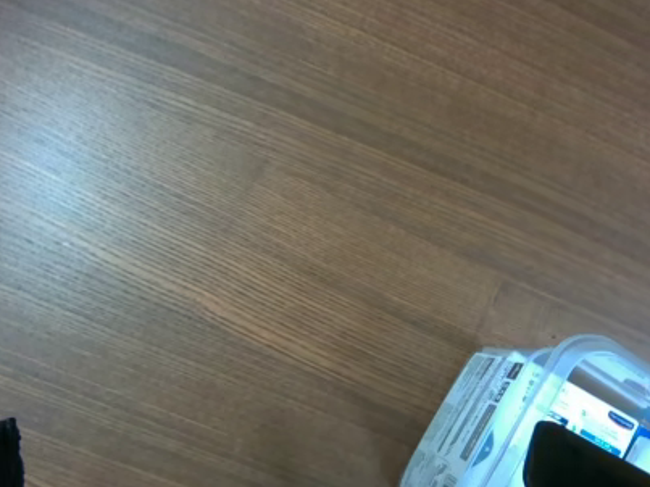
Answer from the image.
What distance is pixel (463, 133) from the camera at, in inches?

Around 13.4 in.

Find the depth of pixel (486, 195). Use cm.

It's about 33.9 cm away.

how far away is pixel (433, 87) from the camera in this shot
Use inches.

It's 13.4 in away.

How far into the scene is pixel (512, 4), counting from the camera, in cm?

I'd say 35.9 cm.

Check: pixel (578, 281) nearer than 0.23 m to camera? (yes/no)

No.

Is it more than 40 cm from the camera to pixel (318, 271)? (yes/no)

No.

